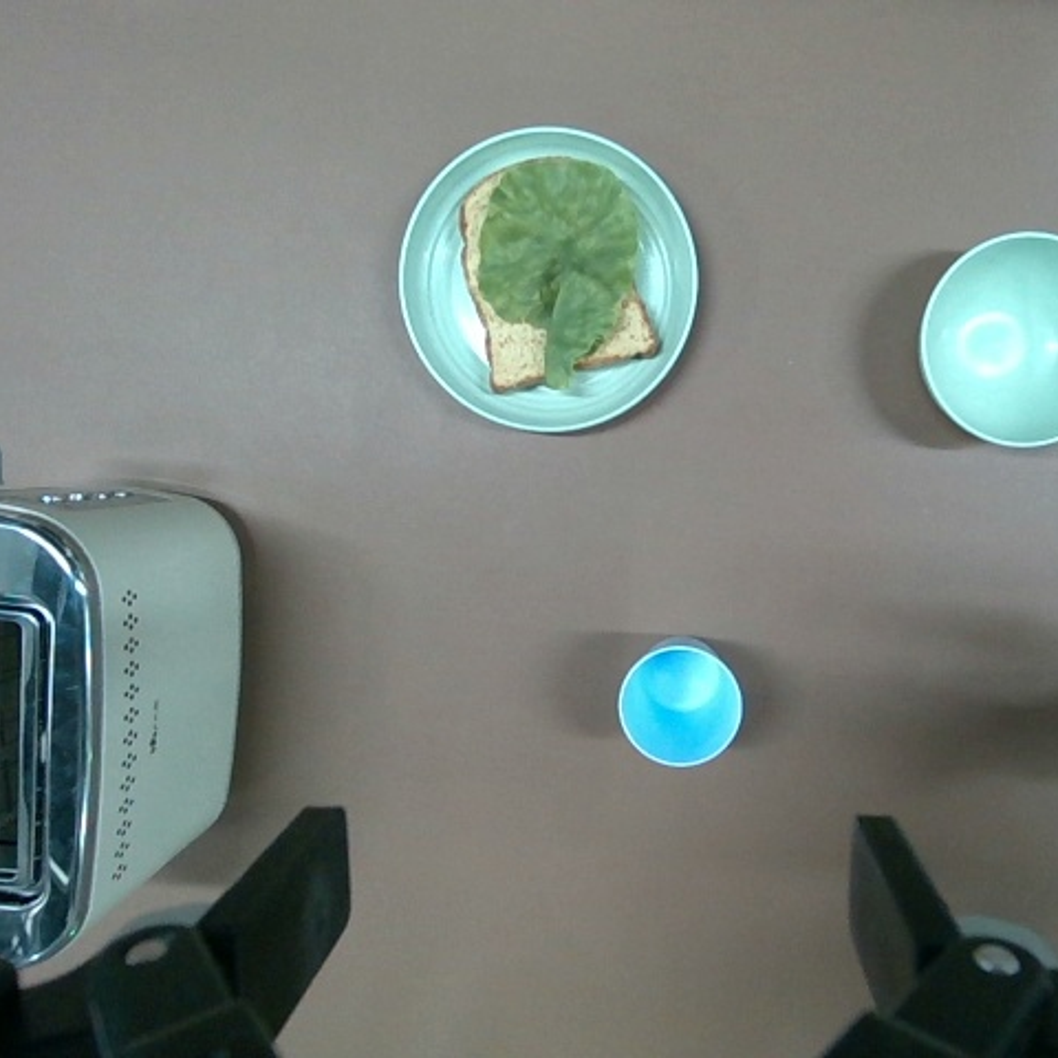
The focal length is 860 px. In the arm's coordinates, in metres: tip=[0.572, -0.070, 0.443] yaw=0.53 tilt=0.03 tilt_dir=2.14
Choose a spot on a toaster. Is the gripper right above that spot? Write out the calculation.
Toaster: pixel (91, 600)
Where the gripper would land: (642, 589)
Error right in the image ≈ -0.282 m
Error up in the image ≈ 0.021 m
Image right, in the arm's axes = (cos(yaw), sin(yaw)) = (cos(0.53), sin(0.53)) = (0.863, 0.506)
Image up, in the arm's axes = (-sin(yaw), cos(yaw)) = (-0.506, 0.863)
Move = error right * image right + error up * image up = -0.282 * (0.863, 0.506) + 0.021 * (-0.506, 0.863) = (-0.254, -0.125) m
Target = tip + move = (0.572, -0.070) + (-0.254, -0.125) = (0.318, -0.195) m
Length of the move = sqrt((-0.254)^2 + (-0.125)^2) = 0.283 m
Lined up (within 0.02 m)? 0.283 >= 0.02, so no
